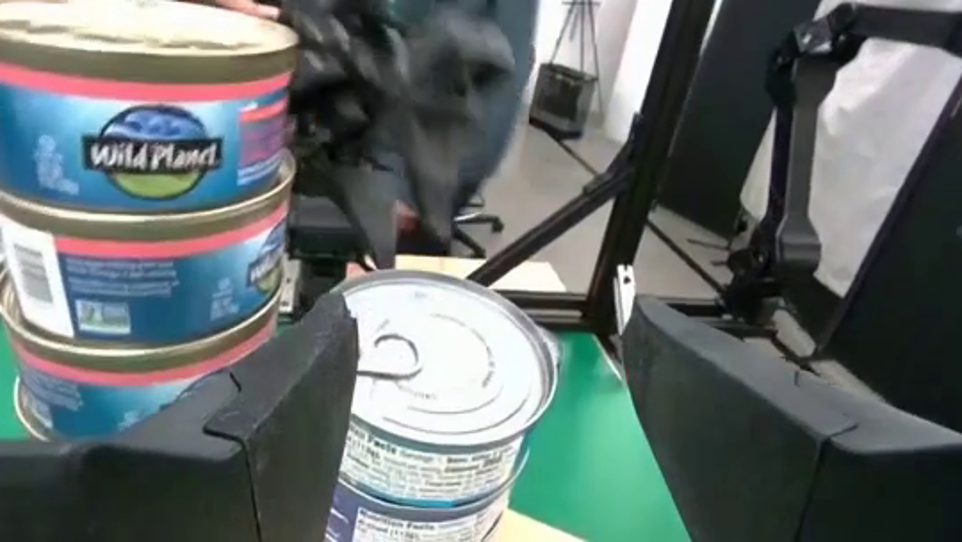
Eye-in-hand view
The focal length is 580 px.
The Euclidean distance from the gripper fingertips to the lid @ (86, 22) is 13.2 centimetres.
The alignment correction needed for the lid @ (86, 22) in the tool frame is 10.2 centimetres to the left and 5.5 centimetres up.
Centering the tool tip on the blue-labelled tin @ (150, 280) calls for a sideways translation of 8.6 centimetres to the left.
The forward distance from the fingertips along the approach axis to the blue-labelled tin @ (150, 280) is 4.1 centimetres.
